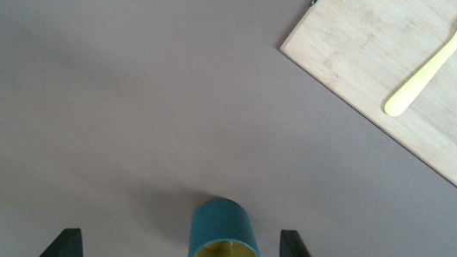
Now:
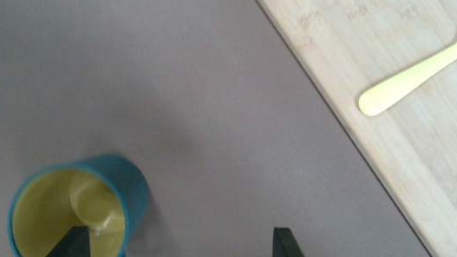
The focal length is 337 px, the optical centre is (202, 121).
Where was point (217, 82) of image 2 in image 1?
[272, 125]
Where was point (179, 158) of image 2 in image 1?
[262, 186]
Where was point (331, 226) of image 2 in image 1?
[384, 195]
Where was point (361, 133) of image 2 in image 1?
[391, 129]
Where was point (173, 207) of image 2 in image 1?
[268, 218]
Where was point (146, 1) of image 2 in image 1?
[198, 84]
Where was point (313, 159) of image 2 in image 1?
[359, 155]
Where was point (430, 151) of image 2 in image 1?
[447, 124]
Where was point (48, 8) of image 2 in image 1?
[127, 114]
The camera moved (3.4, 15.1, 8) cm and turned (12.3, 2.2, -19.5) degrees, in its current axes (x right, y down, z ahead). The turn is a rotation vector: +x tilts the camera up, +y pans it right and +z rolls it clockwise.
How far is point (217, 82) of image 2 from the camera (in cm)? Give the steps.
In image 1: (272, 125)
Lens distortion: small
Corrected for the turn = (272, 125) rotated by (-12.3, -2.2, 19.5) degrees = (243, 219)
Shift in y = 219 - 82 = 137 px
Pixels from centre = 219 - 121 = 98 px
Depth = (focal length × move down - pixels from centre × move ahead) / shift = (337 × 15.1 - 98 × 8) / 137 = (5088.7 - 784) / 137 = 4304.7 / 137 = 31.4 cm
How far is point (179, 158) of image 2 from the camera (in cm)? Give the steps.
In image 1: (262, 186)
Lens distortion: small
Corrected for the turn = (262, 186) rotated by (-12.3, -2.2, 19.5) degrees = (213, 279)
Shift in y = 279 - 158 = 121 px
Pixels from centre = 279 - 121 = 158 px
Depth = (focal length × move down - pixels from centre × move ahead) / shift = (337 × 15.1 - 158 × 8) / 121 = (5088.7 - 1264) / 121 = 3824.7 / 121 = 31.6 cm
